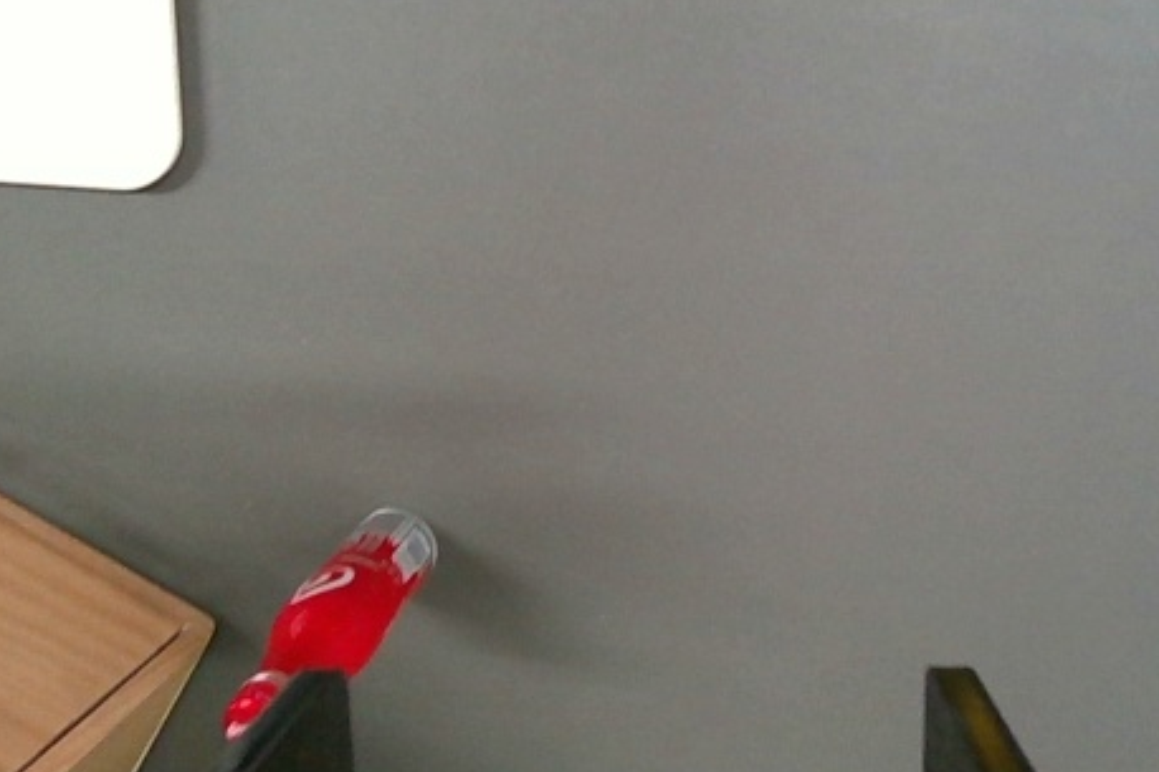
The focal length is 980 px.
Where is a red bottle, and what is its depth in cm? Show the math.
Location: (340, 611)
Edge pixels: (290, 603), (369, 663)
Apparent span = √((369 - 290)² + (663 - 603)²) = 99 px
Physical span ≈ 5.0 cm
Depth = focal length × physical span / apparent span = 980 × 5.0 / 99 = 49.5 cm
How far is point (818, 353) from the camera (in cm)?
56.1
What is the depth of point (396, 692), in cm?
62.6
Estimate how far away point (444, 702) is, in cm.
62.6
